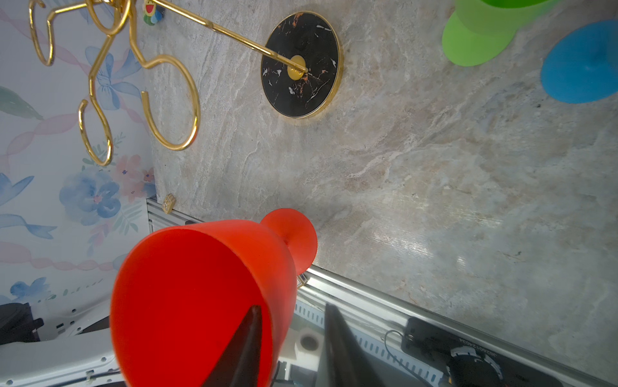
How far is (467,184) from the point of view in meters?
0.310

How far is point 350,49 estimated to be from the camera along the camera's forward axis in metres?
0.346

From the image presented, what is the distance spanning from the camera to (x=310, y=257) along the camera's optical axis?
261 mm

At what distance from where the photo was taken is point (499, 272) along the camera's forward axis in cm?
31.4

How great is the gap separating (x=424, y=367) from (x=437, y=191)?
30.8 centimetres

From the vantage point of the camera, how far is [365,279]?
0.418m

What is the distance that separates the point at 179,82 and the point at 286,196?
1.289ft

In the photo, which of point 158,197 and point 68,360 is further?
point 158,197

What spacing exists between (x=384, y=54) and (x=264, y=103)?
0.752 ft

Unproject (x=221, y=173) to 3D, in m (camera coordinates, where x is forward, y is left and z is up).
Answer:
(0.543, 0.177, 0.048)

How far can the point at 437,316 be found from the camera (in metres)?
0.368

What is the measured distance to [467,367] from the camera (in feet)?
1.045

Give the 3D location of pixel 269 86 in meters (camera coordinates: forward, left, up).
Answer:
(0.406, 0.042, 0.189)

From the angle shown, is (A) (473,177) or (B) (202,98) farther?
(B) (202,98)

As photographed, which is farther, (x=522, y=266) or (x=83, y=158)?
(x=83, y=158)

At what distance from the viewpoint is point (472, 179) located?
30.6cm

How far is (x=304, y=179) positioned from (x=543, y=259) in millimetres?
361

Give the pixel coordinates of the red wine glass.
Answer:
(201, 301)
